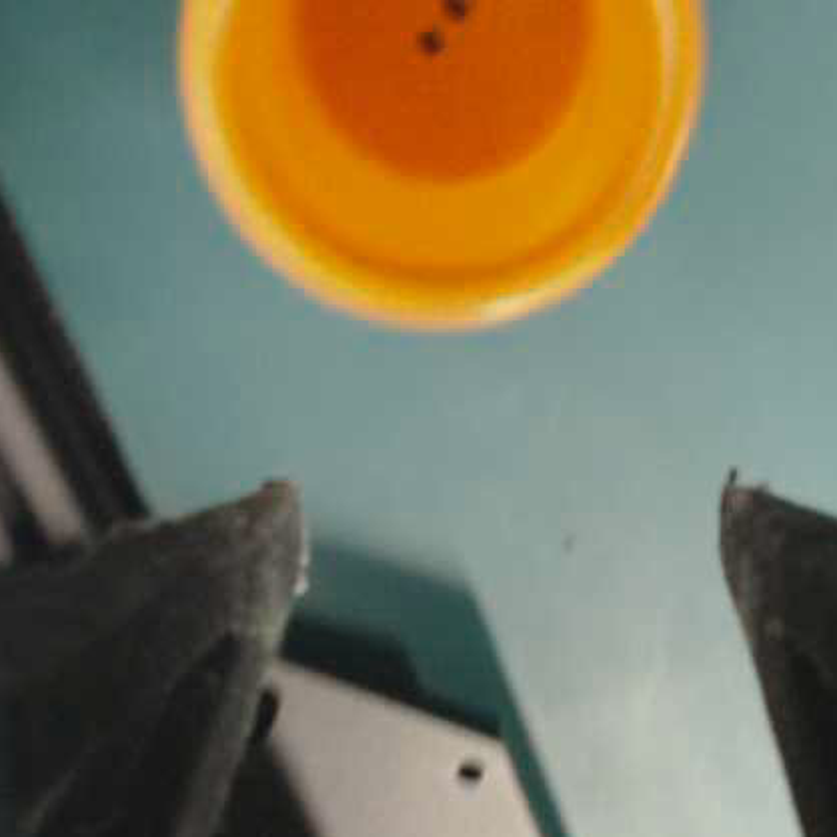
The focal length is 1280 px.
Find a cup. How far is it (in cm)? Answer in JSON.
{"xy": [439, 141], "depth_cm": 20.4}
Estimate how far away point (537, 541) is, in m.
0.242
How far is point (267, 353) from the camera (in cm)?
22.4
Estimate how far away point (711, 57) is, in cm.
21.3
